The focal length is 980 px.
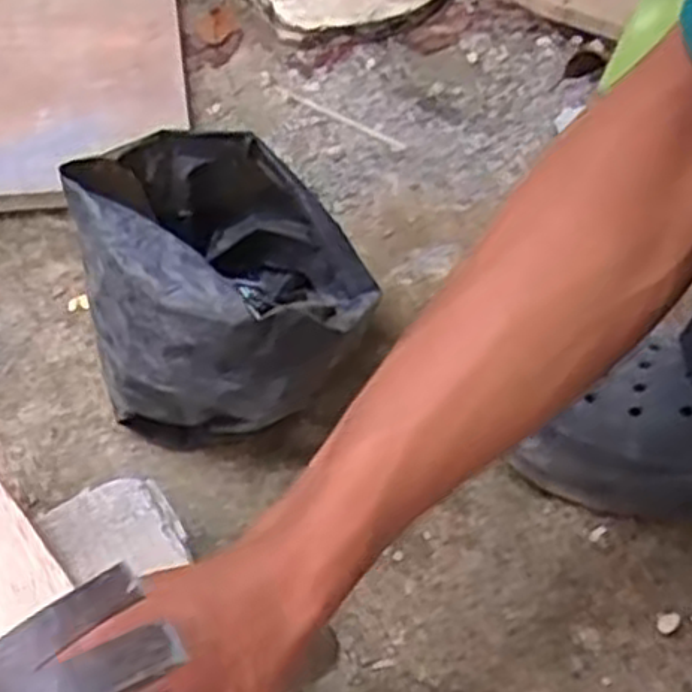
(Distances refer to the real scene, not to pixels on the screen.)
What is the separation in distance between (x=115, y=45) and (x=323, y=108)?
19.2 cm

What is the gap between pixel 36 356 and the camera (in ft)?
2.198

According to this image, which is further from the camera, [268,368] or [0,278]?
[0,278]

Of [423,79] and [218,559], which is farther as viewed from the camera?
[423,79]

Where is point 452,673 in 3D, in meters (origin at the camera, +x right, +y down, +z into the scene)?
(0.059, 0.185, 0.560)

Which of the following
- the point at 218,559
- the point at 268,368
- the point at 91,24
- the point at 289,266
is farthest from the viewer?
the point at 91,24

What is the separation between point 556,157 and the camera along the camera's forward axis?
15.80 inches

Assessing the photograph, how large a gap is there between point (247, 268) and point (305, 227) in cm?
5.2

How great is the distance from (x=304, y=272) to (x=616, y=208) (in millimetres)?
329

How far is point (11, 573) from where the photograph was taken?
1.557ft

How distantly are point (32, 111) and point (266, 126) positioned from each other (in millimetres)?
191

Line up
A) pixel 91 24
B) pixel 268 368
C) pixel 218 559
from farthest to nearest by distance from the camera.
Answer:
1. pixel 91 24
2. pixel 268 368
3. pixel 218 559

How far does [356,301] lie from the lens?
25.04 inches

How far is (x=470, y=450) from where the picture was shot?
1.260ft

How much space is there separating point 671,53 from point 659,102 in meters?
0.021

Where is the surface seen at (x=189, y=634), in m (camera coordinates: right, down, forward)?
(-0.054, 0.099, 0.330)

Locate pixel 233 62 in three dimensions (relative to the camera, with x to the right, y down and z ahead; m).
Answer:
(-0.100, -0.251, 0.867)

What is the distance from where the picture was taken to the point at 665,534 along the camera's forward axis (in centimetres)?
61.6

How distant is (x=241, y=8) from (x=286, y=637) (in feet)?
2.305

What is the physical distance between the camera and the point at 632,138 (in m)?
0.387

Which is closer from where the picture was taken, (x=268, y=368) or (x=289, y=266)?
(x=268, y=368)

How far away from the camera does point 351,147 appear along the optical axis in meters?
0.805

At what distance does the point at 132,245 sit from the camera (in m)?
0.561
